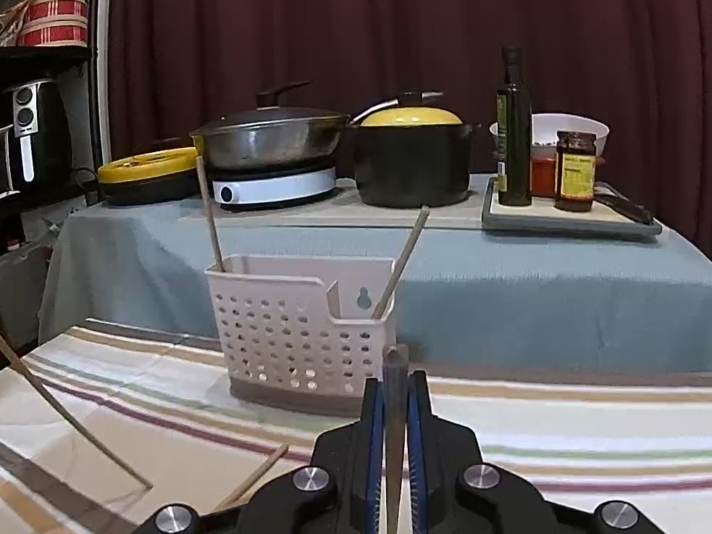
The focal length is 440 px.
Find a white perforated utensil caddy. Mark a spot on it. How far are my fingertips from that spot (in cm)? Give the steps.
Where the fingertips would meet: pixel (399, 404), depth ≈ 12.9 cm
White perforated utensil caddy: pixel (301, 340), depth ≈ 40.9 cm
Ahead = object depth − fingertip depth = 40.9 − 12.9 = 28.0 cm
Right of the fingertips ≈ -8.9 cm
Down from the fingertips ≈ 1.9 cm
Distance = √(ahead² + right² + down²) = √(28.0² + (-8.9)² + 1.9²) = 29.4 cm
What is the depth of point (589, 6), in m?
0.830
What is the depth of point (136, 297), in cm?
76.6
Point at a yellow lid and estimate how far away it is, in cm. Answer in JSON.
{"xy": [394, 114], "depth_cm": 72.8}
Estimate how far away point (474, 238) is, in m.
0.657
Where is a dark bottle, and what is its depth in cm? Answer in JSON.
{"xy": [515, 105], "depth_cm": 65.1}
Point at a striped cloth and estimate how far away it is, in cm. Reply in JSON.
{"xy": [132, 380], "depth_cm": 48.4}
